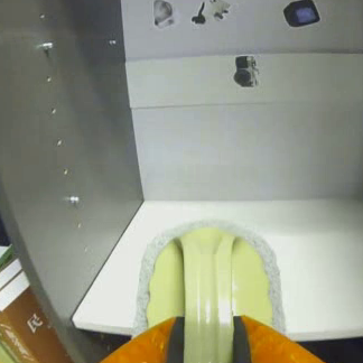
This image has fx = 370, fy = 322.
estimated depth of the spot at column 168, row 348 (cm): 11.8
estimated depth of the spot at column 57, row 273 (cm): 30.2
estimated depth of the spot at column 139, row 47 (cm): 48.4
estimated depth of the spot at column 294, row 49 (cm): 44.9
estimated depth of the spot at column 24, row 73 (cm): 25.3
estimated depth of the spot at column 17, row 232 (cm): 25.3
